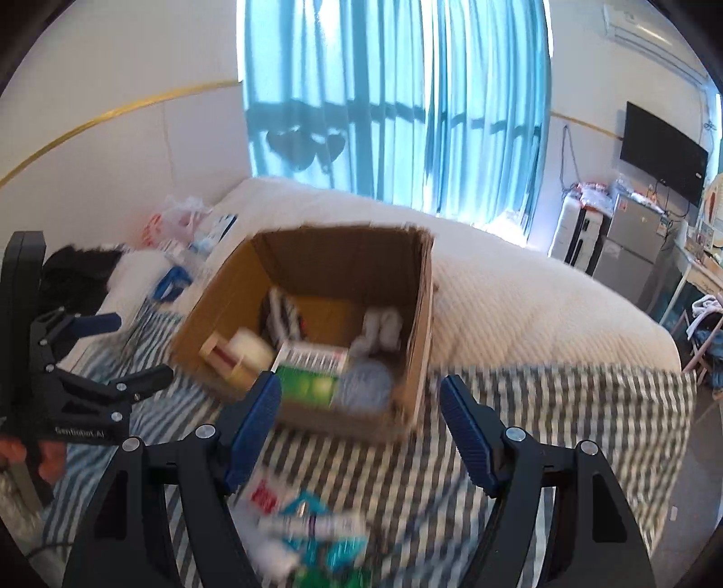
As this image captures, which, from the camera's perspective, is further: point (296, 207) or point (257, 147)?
point (257, 147)

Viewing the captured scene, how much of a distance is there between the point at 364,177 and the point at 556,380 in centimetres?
154.3

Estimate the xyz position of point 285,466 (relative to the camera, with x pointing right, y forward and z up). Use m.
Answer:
(-0.092, 0.292, -0.201)

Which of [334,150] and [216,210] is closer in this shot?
[216,210]

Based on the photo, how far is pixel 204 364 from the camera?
31.0 cm

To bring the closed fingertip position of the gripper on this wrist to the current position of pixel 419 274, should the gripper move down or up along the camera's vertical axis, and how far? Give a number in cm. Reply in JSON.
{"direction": "up", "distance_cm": 7.5}

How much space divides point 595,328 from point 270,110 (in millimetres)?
1329

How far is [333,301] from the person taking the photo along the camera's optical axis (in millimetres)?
457

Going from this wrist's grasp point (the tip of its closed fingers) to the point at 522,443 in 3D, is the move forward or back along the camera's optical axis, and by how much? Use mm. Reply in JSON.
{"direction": "back", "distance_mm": 64}

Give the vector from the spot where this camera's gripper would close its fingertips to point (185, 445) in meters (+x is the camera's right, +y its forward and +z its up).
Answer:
(-0.054, -0.065, -0.007)

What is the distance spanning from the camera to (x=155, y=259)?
0.597 meters

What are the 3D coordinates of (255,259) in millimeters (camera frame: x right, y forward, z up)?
(-165, 417, 68)

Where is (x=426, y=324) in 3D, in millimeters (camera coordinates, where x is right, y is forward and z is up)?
(66, 271, -21)

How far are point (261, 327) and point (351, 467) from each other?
0.853 ft

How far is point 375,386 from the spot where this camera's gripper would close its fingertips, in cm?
15.9

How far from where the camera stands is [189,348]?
0.297 m

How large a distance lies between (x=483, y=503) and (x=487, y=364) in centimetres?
18.2

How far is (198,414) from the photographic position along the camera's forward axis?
311 mm

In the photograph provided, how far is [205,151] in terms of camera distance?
30.89 inches

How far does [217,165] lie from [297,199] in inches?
15.37

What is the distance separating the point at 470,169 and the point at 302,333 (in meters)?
2.022

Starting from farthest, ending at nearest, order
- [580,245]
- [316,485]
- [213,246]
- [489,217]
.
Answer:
[489,217] → [580,245] → [213,246] → [316,485]

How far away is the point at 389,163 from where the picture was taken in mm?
1694

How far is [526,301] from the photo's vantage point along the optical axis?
38.6 centimetres

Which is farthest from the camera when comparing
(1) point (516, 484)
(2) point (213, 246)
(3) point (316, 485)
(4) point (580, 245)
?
(4) point (580, 245)

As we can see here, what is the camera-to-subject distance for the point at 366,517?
0.240 metres
